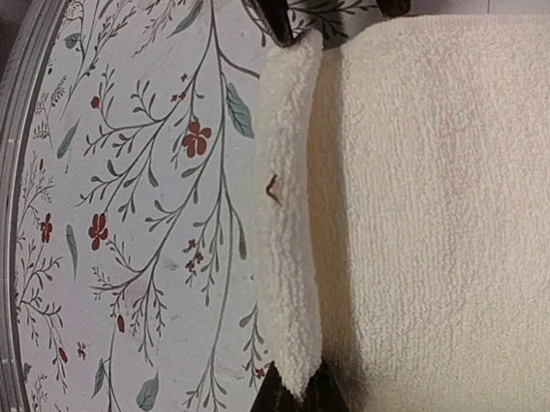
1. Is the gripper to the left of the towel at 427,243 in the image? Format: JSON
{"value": true}
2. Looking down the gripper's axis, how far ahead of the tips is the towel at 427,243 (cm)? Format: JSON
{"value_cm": 0.6}
